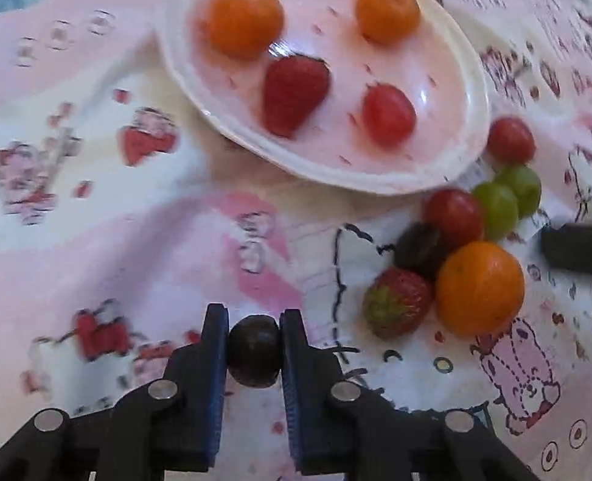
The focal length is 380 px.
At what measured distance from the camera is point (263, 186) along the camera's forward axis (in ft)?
0.55

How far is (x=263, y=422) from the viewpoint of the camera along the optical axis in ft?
0.45

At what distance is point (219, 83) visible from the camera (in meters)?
0.17

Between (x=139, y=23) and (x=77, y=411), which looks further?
(x=139, y=23)

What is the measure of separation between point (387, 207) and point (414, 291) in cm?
4.7

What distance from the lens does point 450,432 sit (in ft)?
0.22

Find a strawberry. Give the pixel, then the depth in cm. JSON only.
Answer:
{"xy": [294, 92], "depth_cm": 16.6}

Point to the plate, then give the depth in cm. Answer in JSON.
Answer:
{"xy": [462, 162], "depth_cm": 17.9}

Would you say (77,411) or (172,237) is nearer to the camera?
(77,411)

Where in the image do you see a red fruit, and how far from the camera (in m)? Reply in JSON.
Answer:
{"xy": [387, 114], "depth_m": 0.179}

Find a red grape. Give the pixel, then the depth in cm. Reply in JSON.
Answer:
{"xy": [453, 216], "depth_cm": 17.1}

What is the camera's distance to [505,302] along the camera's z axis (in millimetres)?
143

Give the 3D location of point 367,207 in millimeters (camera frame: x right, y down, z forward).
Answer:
(34, -15, 177)

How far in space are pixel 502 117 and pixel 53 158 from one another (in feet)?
0.83

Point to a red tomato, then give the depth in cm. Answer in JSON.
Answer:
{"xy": [511, 137], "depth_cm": 19.6}

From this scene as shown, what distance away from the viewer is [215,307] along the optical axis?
0.12 m

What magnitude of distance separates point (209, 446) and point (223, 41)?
0.579 ft

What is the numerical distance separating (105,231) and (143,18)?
11.9 cm

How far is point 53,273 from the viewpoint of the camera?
119 millimetres

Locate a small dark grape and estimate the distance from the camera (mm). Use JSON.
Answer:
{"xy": [252, 350], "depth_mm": 106}

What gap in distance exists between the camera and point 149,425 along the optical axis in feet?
0.21

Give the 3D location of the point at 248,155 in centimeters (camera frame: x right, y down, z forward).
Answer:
(-2.1, -3.8, 16.4)

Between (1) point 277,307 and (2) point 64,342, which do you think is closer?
(2) point 64,342
